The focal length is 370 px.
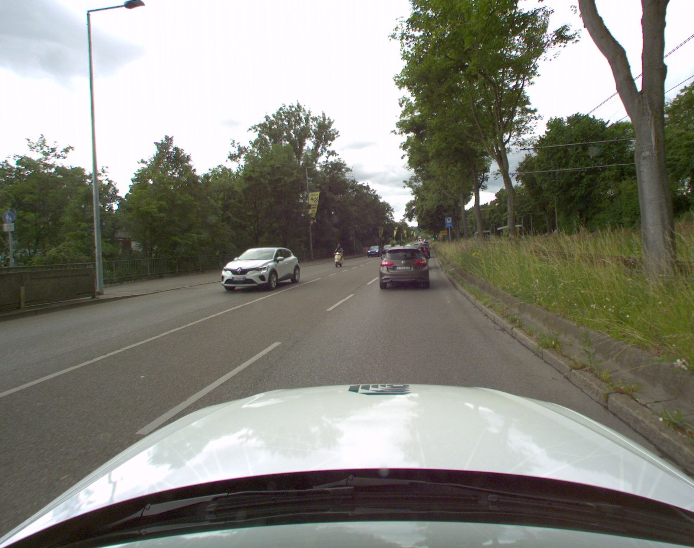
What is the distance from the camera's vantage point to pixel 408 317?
776cm

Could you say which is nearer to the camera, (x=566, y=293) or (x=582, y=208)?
(x=566, y=293)

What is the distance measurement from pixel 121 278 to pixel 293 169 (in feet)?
91.2

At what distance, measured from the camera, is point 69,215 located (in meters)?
20.6

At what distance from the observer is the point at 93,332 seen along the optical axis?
747 centimetres

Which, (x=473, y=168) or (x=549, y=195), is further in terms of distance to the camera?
(x=549, y=195)

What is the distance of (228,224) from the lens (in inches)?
1231

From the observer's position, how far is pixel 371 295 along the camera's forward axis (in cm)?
1140

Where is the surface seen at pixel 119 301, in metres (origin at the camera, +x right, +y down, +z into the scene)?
(-6.76, 0.77, 11.77)

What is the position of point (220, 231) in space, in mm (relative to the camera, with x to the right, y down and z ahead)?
(-9842, -3412, 29770)

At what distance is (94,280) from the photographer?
12.0 meters

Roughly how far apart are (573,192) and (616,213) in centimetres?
432

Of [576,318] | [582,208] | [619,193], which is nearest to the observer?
[576,318]

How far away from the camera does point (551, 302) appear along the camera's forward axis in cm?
565

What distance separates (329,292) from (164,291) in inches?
251

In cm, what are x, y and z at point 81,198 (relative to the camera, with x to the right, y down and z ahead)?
(-1439, -415, 2110)

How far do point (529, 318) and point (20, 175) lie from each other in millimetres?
29455

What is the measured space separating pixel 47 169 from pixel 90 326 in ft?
64.3

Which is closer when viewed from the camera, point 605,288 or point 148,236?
point 605,288

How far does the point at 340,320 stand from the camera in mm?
7842

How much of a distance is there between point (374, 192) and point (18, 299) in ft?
234

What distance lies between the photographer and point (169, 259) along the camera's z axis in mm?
23771

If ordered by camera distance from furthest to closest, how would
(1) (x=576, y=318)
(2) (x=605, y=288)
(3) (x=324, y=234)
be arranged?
(3) (x=324, y=234), (2) (x=605, y=288), (1) (x=576, y=318)
